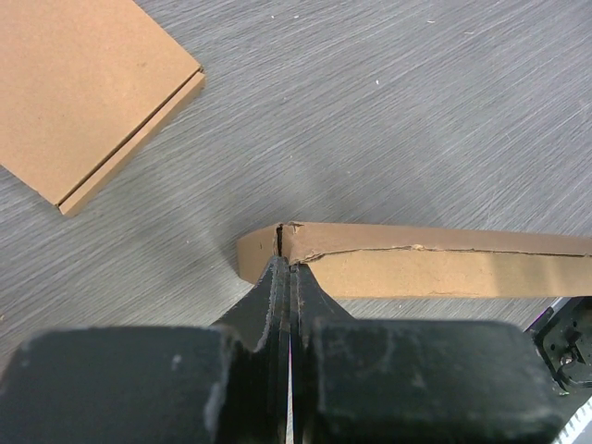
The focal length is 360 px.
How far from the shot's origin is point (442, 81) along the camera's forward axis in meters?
0.356

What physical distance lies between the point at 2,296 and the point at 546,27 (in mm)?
574

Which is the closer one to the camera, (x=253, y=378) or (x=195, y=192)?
(x=253, y=378)

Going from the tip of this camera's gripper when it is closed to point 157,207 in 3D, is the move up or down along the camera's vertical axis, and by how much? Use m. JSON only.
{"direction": "up", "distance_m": 0.030}

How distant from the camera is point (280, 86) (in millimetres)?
300

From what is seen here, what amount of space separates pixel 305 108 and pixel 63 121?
177 mm

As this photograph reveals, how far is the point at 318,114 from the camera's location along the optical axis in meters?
0.309

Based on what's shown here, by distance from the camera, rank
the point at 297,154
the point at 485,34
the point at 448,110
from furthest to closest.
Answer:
the point at 485,34 > the point at 448,110 > the point at 297,154

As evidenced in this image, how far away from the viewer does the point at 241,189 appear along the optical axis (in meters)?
0.283

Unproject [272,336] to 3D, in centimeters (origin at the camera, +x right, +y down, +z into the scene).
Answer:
(-0.5, 2.4, 7.7)

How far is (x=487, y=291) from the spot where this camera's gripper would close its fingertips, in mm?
107

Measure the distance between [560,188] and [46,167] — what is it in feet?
1.564

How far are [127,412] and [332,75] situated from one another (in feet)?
1.067

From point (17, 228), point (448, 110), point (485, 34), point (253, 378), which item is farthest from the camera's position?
point (485, 34)

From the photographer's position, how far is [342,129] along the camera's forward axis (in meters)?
0.316

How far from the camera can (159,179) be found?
0.264 meters

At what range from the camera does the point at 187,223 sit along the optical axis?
0.879 feet

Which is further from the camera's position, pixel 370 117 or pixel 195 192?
pixel 370 117

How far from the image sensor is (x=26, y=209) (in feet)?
0.772

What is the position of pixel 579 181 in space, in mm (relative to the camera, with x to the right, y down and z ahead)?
(321, -48, 408)

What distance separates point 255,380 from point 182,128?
0.835 feet

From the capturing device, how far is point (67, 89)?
0.221 metres

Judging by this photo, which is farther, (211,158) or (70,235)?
(211,158)

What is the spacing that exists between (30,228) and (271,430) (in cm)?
23.7

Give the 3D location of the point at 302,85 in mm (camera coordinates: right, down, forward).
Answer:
(5, -117, 307)

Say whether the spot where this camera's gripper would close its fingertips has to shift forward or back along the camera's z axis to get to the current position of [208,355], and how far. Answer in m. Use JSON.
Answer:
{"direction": "back", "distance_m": 0.115}

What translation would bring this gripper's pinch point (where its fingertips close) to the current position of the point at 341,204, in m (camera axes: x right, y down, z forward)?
(0.041, -0.034, 0.160)
